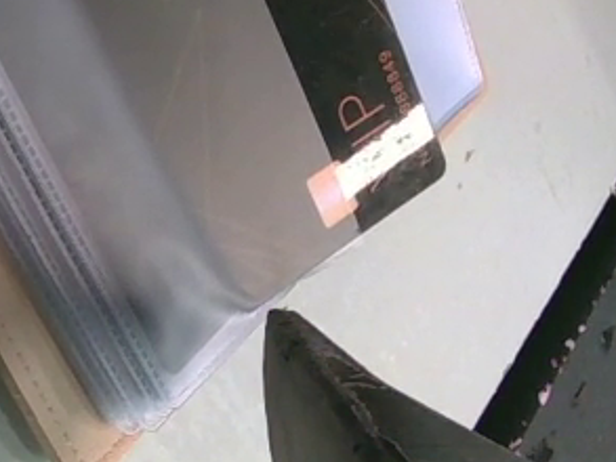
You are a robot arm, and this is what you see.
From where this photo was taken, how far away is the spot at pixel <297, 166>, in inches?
It's about 6.8 in away.
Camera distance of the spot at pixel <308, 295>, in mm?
Close to 208 mm.
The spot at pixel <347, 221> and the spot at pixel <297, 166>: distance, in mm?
17 mm or so.
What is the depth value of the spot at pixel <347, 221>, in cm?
Roughly 18.1 cm.
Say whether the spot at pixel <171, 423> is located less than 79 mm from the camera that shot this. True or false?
False
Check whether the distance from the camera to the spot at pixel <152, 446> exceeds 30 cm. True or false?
False
